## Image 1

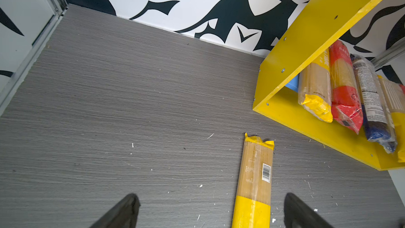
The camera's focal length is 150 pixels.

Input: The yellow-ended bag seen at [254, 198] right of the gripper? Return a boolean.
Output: true
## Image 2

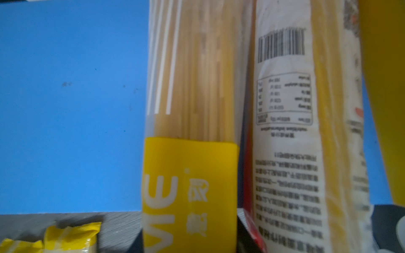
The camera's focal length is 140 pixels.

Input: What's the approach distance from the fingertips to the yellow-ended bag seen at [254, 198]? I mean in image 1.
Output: 6.6 inches.
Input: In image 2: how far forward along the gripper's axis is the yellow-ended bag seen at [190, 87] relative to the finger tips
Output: About 0.7 inches along the axis.
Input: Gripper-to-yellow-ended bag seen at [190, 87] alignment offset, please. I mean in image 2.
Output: 0.0 inches to the left and 2.8 inches up.
